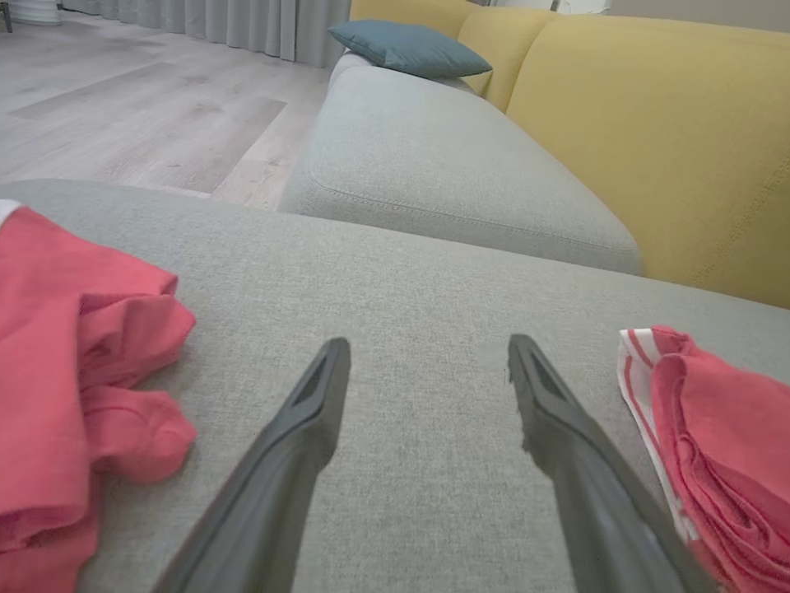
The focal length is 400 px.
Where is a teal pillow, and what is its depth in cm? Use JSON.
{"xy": [409, 48], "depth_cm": 140.0}
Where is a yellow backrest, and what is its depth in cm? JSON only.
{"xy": [722, 149], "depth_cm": 57.0}
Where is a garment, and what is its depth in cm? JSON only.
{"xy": [763, 461], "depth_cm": 16.7}
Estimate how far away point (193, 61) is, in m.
2.292
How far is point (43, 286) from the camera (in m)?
0.153
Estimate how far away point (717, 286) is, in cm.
60.1
